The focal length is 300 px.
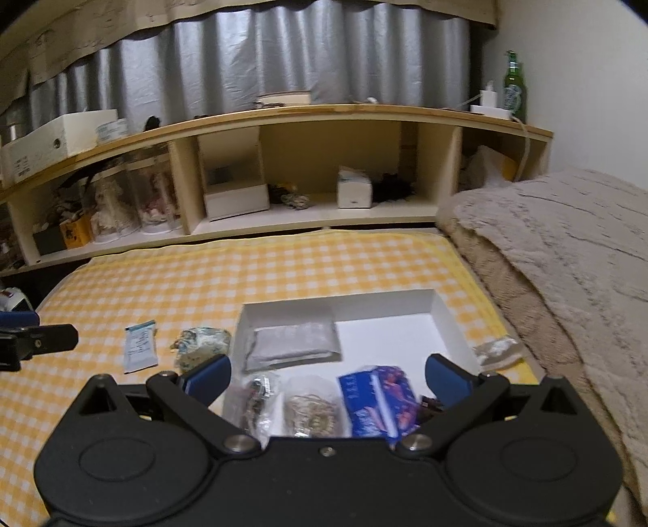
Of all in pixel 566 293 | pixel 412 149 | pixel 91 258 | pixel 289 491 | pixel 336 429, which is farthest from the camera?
pixel 412 149

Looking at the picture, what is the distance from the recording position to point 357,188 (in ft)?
2.565

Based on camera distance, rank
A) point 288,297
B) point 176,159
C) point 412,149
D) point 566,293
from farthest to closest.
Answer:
point 412,149 → point 176,159 → point 288,297 → point 566,293

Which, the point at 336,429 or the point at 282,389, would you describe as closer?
the point at 336,429

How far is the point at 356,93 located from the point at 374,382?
91.3cm

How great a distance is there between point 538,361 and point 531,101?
0.841 m

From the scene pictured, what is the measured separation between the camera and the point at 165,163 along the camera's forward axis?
0.663 meters

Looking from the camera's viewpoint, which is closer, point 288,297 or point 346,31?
point 288,297

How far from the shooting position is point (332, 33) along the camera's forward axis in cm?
72.3

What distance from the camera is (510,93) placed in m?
0.704

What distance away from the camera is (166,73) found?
71.7 cm

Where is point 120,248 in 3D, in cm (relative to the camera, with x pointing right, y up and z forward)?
(-59.7, 9.3, 69.9)

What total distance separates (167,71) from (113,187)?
0.436m

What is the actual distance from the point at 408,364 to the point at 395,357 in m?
0.022

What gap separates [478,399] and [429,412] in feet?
0.837

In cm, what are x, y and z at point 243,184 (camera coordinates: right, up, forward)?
(-24.8, 27.5, 80.1)

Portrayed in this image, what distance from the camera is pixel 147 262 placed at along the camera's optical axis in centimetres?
64.9

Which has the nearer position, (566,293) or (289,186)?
(566,293)

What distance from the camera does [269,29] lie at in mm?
697

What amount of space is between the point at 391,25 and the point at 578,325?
100.2 cm

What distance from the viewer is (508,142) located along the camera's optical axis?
2.775ft

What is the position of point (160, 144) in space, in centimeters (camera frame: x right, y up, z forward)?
(-44.7, 36.0, 63.9)

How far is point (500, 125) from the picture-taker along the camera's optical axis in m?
0.637
